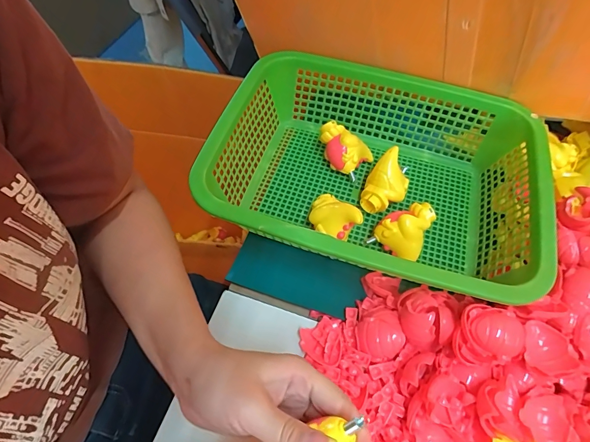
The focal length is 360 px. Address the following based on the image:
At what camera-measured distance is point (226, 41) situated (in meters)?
0.98

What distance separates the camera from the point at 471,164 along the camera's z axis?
485 mm

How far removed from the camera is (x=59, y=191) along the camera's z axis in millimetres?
249

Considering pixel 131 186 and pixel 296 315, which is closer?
pixel 131 186

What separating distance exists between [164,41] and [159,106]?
0.25m

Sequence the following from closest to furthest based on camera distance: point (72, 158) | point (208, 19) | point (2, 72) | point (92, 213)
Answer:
point (2, 72) → point (72, 158) → point (92, 213) → point (208, 19)

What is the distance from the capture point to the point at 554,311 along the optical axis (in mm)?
316

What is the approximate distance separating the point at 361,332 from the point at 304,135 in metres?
0.29

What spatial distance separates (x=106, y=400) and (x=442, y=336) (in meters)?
0.31

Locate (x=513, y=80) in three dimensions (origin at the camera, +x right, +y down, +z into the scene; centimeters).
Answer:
(25.1, -16.2, 41.5)

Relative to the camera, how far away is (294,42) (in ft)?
1.73

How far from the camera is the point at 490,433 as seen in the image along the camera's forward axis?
284 millimetres

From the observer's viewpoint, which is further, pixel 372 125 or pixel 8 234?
pixel 372 125

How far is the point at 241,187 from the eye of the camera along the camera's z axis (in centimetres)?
43.7

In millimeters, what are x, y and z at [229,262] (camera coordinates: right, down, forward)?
(-91, 57, 497)

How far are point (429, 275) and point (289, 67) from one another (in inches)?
12.36

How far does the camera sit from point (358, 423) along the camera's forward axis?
215mm

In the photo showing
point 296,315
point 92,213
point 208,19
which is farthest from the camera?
point 208,19

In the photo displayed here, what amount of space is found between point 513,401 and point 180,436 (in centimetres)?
28.3

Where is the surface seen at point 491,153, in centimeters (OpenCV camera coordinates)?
(25.0, -8.7, 46.0)

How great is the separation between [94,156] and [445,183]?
0.43 metres

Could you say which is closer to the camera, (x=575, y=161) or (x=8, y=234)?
(x=8, y=234)

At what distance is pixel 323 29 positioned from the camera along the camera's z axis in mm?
489
